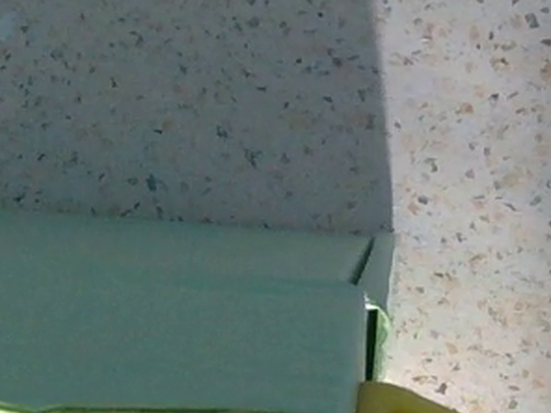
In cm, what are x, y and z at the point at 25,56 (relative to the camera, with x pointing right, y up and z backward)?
(-8.0, 4.8, -23.8)

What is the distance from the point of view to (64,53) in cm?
23.5

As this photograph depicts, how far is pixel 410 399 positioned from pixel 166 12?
0.568 ft

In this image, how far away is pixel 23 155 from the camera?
23.6 centimetres

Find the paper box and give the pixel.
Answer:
[43, 306]

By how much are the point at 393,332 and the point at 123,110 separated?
106mm

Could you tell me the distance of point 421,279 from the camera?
209 millimetres

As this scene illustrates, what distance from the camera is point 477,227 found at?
0.206m

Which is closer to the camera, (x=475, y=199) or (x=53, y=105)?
(x=475, y=199)

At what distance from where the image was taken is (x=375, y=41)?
21.5 centimetres

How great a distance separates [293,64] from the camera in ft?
0.721

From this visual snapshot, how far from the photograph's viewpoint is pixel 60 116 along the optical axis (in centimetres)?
23.4

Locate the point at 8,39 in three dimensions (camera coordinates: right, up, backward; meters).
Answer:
(-0.085, 0.054, -0.239)

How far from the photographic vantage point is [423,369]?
207 millimetres

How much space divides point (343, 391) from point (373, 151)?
0.449ft

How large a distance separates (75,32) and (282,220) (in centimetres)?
9.0

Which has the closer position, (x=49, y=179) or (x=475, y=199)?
(x=475, y=199)

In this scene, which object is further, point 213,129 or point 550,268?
point 213,129
